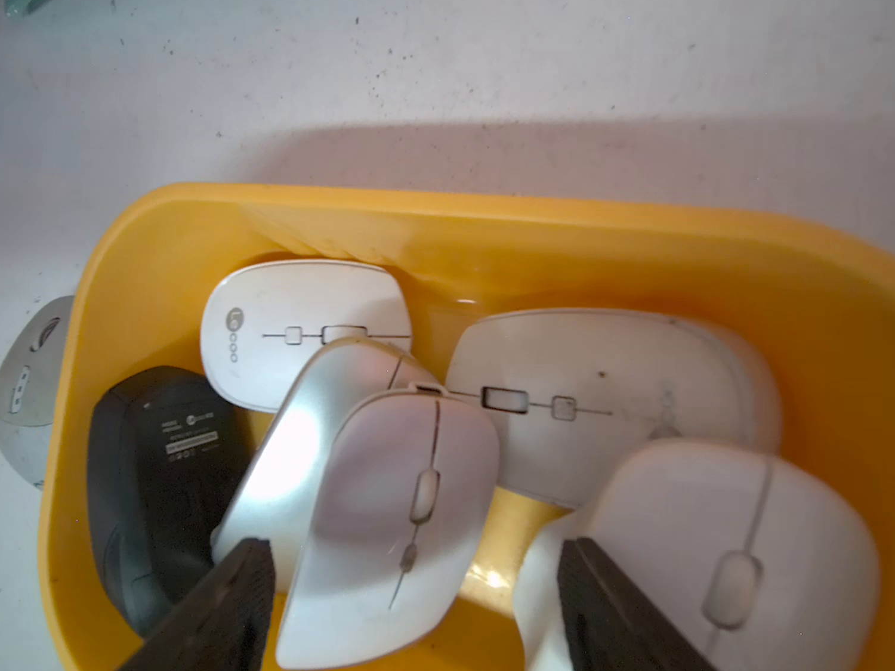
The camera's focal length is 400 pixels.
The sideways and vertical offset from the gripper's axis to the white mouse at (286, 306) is 5.9 centimetres to the left and 2.3 centimetres up.
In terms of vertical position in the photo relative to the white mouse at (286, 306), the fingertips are further down.
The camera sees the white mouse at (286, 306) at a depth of 16.6 centimetres.
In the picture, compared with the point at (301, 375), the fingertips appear lower.
